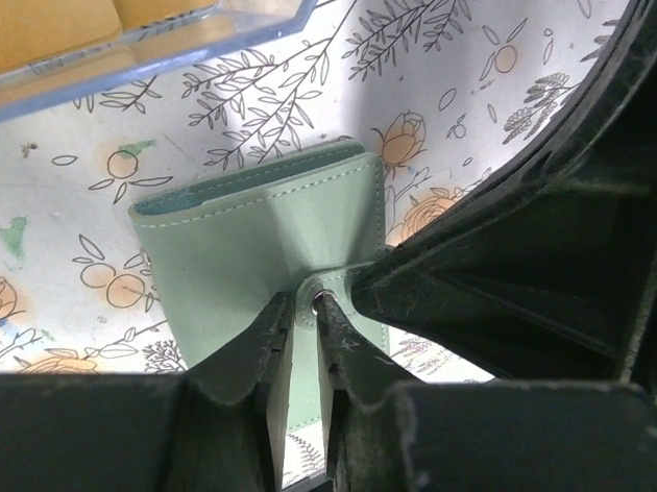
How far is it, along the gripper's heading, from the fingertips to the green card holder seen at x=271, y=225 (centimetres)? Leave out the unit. 1.0
